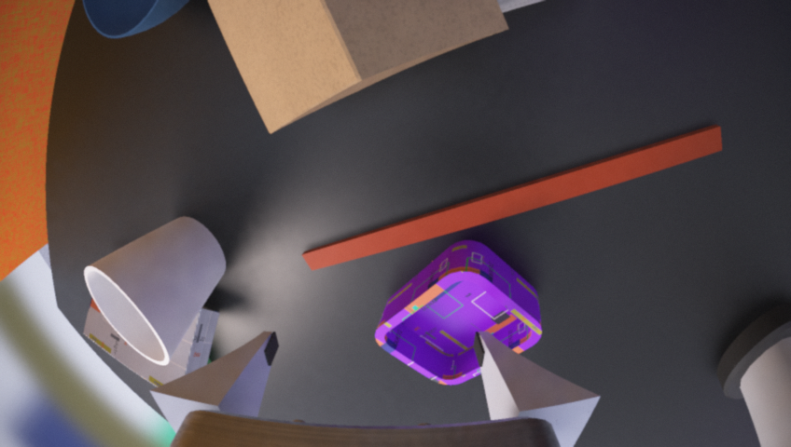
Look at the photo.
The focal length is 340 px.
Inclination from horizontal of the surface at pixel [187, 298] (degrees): 82 deg
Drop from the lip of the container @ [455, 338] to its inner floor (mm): 20mm
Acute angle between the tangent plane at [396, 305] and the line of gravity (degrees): 0 deg
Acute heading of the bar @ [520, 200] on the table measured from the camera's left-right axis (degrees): 26 deg
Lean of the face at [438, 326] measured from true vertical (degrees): 90 deg
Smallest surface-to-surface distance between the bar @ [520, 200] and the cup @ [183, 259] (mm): 67mm
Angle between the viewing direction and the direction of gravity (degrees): 33 deg
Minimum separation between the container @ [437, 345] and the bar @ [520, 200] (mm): 8mm
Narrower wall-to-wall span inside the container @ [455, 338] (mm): 51mm
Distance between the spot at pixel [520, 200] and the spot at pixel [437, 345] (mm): 104mm
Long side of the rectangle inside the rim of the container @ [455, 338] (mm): 65mm
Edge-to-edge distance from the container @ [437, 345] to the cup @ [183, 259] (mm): 111mm
